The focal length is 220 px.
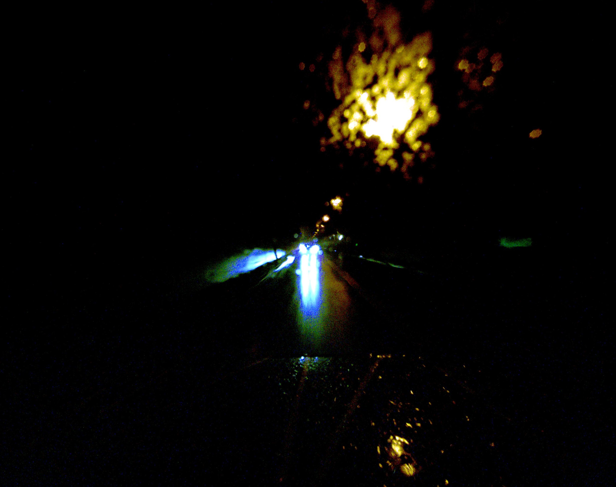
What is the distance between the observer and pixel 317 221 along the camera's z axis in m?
33.2

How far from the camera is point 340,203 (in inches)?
662

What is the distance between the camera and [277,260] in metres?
20.6

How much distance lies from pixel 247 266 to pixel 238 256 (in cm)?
129

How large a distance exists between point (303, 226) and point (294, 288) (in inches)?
1380

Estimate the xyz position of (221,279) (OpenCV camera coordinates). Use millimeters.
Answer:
(-3346, 1269, 8279)

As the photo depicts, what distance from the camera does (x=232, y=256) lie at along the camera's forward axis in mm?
9727

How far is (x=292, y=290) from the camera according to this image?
8104 millimetres

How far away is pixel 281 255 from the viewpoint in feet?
79.9

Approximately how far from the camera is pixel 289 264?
18.6 m

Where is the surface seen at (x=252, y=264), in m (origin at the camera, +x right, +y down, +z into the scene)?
(-3.36, 1.07, 12.77)

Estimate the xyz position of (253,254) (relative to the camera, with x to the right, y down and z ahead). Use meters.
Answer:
(-3.44, 0.53, 13.29)

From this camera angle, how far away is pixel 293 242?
45.6 m

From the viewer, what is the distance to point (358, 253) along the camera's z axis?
31.1 m
